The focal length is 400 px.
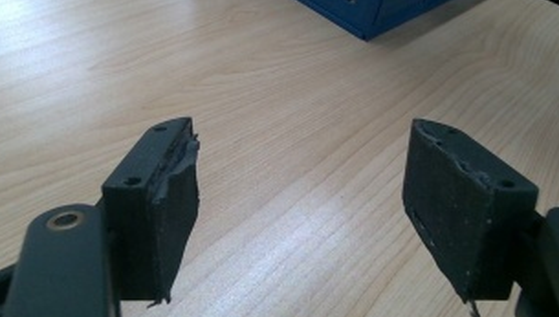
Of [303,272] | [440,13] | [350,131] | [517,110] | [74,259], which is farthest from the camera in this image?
[440,13]

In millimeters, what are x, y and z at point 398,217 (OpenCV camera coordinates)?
(67, 33, 226)

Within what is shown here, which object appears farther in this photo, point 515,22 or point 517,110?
point 515,22

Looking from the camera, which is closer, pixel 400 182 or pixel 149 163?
pixel 149 163

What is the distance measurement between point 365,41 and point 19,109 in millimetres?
267

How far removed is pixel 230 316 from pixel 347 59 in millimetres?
224

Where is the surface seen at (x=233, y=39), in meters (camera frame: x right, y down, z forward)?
(-0.037, -0.097, 0.321)

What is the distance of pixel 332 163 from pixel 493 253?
168 millimetres

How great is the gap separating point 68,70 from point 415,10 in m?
0.306

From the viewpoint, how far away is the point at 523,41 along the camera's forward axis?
1.266 feet

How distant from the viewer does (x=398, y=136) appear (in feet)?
0.887

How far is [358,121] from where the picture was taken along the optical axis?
275 millimetres

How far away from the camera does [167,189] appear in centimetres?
8.1

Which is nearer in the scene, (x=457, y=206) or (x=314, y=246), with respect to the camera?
(x=457, y=206)

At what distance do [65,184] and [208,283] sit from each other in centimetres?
9.5

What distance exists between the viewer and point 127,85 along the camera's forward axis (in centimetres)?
26.7

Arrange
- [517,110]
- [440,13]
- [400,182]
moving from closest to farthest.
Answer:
[400,182], [517,110], [440,13]

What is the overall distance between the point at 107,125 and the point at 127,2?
150mm

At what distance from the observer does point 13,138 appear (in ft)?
0.737

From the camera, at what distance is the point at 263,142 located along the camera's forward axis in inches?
9.83

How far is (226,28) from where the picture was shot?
33.0 centimetres

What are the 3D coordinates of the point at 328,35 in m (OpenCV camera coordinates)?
(0.043, -0.107, 0.345)

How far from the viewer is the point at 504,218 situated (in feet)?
0.251
